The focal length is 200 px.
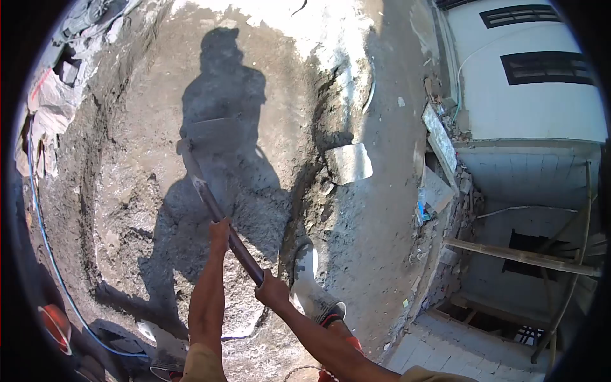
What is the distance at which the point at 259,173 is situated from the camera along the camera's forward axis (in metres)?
0.840

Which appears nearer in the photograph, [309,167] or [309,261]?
[309,261]

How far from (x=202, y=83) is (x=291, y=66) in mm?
426

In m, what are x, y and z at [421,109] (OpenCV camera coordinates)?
(0.882, -0.651, 1.327)

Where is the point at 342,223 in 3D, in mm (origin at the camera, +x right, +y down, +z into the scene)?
(130, 150, 859)

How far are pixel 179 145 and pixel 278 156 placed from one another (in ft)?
1.437

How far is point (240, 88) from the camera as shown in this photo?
2.391 ft

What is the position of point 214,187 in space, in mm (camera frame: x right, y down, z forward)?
(-412, -6, 745)

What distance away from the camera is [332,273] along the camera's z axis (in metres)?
1.019

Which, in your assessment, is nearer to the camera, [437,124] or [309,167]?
[309,167]

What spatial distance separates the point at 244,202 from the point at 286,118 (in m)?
0.421

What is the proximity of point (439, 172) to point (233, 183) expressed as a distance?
1.786m

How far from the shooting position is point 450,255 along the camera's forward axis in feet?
5.987

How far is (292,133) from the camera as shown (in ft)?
2.884

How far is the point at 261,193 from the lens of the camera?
83.6 centimetres

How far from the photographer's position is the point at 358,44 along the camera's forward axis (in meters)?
0.950

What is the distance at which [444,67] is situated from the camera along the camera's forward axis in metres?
1.478

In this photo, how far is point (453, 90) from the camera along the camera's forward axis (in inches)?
56.95

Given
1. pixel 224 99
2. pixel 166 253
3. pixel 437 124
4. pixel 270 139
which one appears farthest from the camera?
pixel 437 124

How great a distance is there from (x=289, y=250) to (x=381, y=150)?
0.802 metres

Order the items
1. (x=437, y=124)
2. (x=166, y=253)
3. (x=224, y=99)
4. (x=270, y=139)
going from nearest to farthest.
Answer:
(x=166, y=253)
(x=224, y=99)
(x=270, y=139)
(x=437, y=124)

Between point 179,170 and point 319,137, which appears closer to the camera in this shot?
point 179,170

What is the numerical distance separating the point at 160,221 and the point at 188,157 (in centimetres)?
31.2
